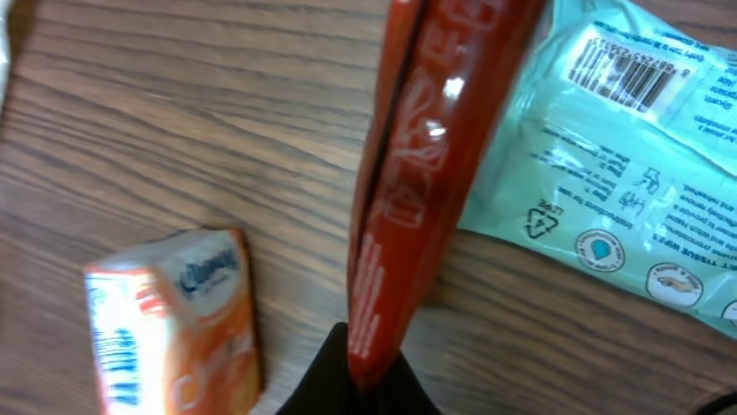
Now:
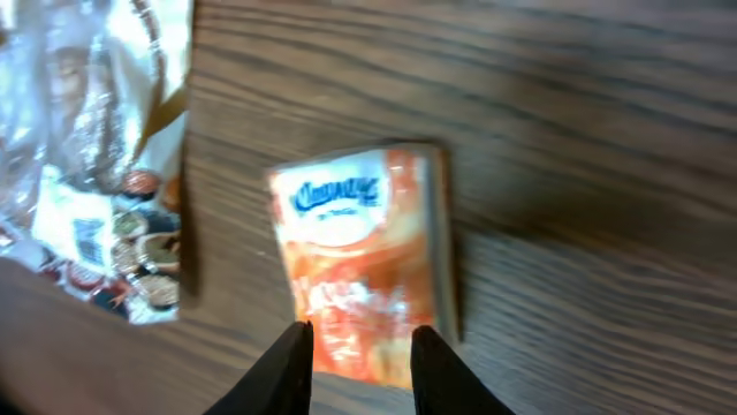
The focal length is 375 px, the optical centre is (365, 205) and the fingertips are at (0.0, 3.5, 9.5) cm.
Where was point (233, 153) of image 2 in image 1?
[31, 230]
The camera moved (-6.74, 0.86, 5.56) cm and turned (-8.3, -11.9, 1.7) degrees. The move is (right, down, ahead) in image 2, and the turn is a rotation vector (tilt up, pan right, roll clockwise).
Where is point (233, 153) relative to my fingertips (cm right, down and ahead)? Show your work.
Match in image 1: (31, 230)
Lens distortion: small
Corrected for the turn = (31, 230) rotated by (8.3, 11.9, -1.7) degrees = (150, 183)
Shift in x = 150 - 233 = -83 px
Pixels from centre = 150 - 365 = -215 px
Depth = (focal length * move right - pixels from centre * move ahead) / shift = (375 * (-6.74) - (-215) * 5.56) / (-83) = (-2527.5 - (-1195.4)) / (-83) = -1332.1 / (-83) = 16.0 cm
Right of the camera = (x - centre x) * depth / focal length = (233 - 365) * 16.0 / 375 = -5.6 cm
Down from the camera = (y - centre y) * depth / focal length = (153 - 205) * 16.0 / 375 = -2.2 cm
Offset = (right, down, depth) - fingertips = (-5.6, -2.2, 16.0) - (0.0, 3.5, 9.5) = (-5.6, -5.7, 6.5) cm
Between the fingers? no
